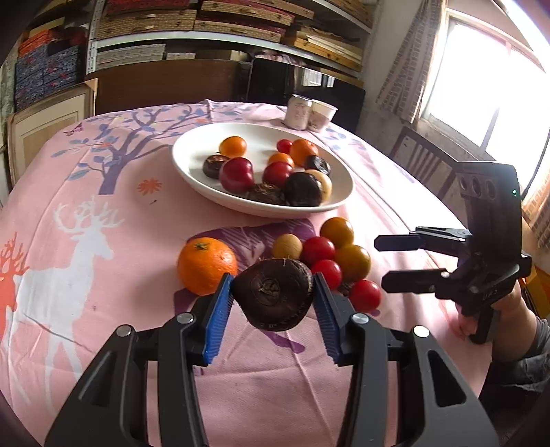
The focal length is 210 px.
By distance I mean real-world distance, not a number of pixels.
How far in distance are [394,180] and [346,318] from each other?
438 mm

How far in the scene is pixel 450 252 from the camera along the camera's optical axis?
0.525 feet

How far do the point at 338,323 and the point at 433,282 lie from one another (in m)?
0.097

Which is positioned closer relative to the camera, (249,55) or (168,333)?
(168,333)

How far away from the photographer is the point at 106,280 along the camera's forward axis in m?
0.133

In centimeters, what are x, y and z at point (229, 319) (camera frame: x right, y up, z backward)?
(-3.2, -6.9, -14.5)

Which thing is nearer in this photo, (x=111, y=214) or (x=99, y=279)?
(x=99, y=279)

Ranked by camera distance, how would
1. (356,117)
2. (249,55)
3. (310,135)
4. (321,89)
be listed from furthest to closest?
(356,117) > (321,89) > (249,55) > (310,135)

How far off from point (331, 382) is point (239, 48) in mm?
1492

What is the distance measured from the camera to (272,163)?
0.800 ft

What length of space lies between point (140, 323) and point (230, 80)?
1256mm

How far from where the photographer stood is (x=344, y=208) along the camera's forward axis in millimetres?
286

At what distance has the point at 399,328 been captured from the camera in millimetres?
160

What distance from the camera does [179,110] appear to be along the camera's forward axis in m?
0.453

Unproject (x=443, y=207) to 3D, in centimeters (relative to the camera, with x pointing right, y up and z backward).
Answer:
(42.4, 4.8, -39.5)

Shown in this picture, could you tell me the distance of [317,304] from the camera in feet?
0.340

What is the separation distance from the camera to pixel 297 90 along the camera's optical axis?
3.678 feet

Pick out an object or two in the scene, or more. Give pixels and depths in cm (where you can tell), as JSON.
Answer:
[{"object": "white bowl", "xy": [193, 171]}, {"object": "bench", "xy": [102, 291], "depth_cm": 12.5}]
